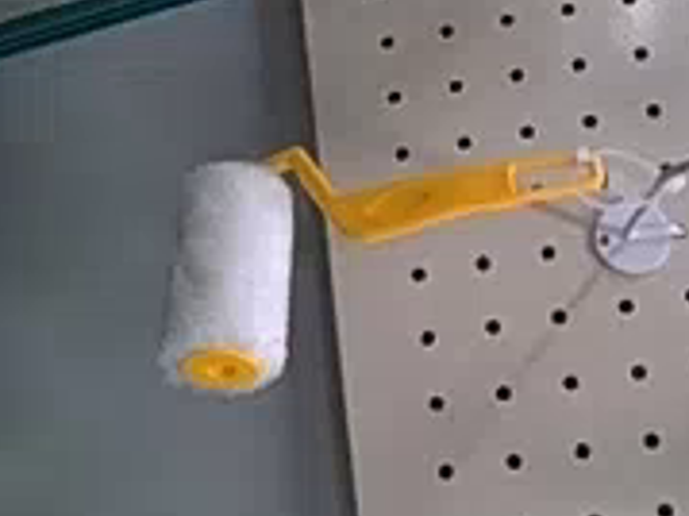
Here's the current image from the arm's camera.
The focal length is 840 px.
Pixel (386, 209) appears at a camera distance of 29.2 cm.
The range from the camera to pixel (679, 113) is 36.3 cm.
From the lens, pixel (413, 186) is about 28.9 cm away.
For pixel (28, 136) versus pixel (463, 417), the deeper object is pixel (28, 136).
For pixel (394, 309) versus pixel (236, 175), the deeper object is pixel (394, 309).
